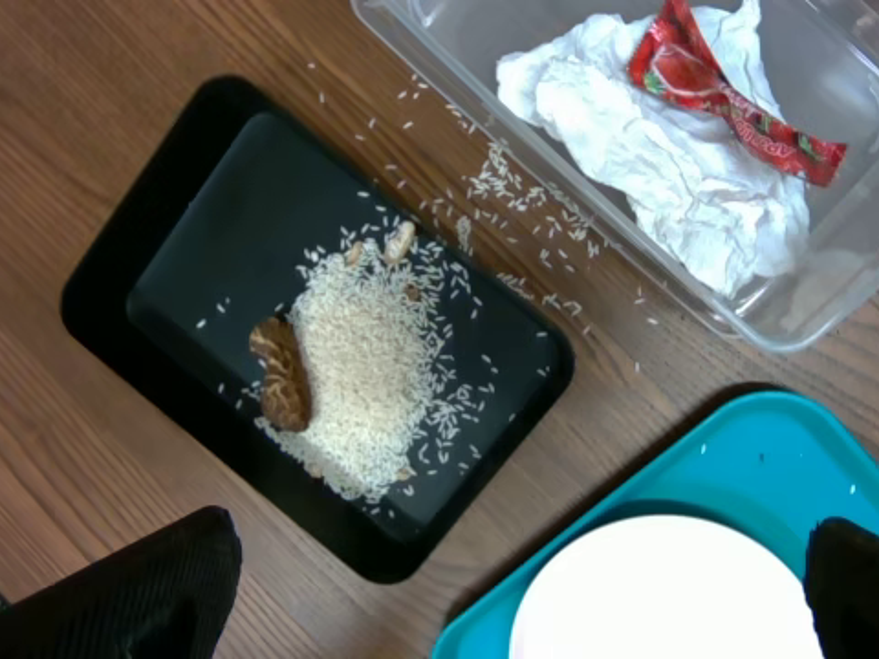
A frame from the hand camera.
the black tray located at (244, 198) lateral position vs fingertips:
17.8 cm to the left.
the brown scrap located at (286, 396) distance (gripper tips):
29.8 cm.
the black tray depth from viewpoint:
37.3 cm.
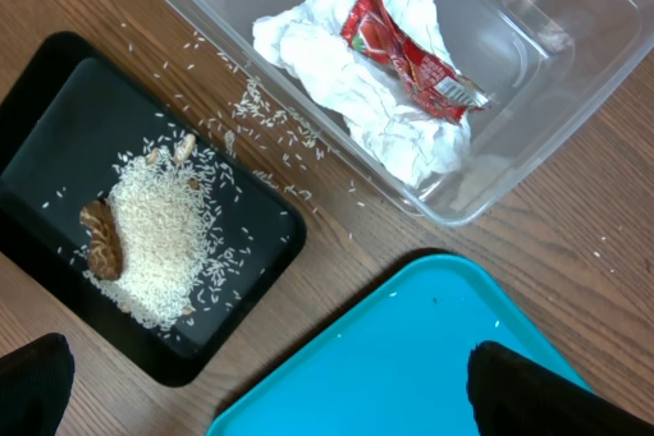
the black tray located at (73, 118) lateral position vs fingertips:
18.2 cm to the left.
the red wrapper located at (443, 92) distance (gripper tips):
26.9 cm.
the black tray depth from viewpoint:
37.5 cm.
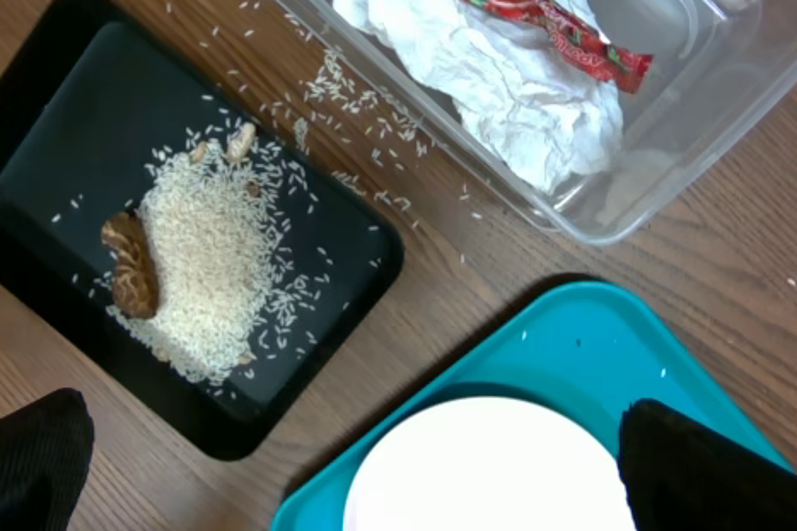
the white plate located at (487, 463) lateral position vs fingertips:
8.3 cm to the right.
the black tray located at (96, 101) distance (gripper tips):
35.3 cm.
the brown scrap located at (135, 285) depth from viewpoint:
36.2 cm.
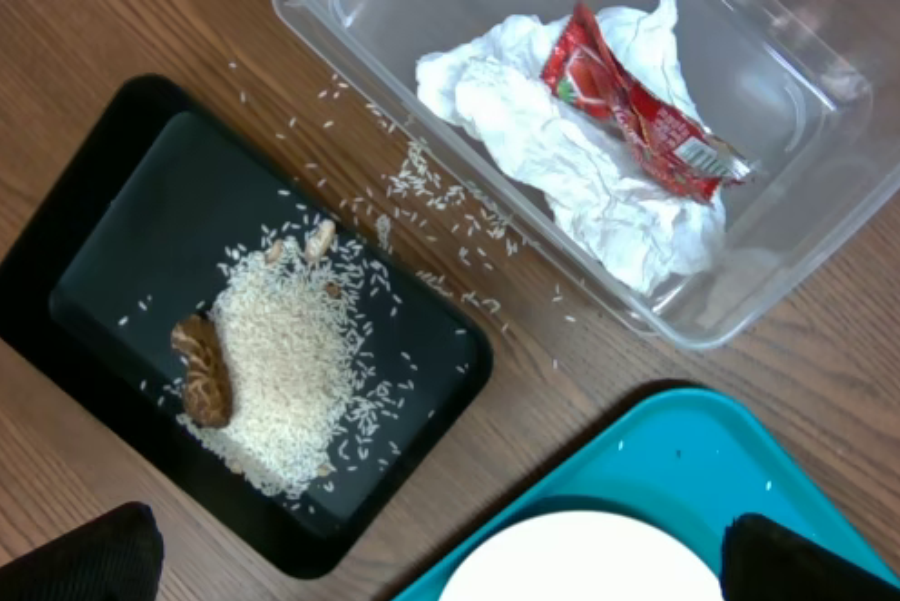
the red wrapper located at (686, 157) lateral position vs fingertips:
12.3 cm to the right.
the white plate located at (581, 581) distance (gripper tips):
30.4 cm.
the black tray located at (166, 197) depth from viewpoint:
37.5 cm.
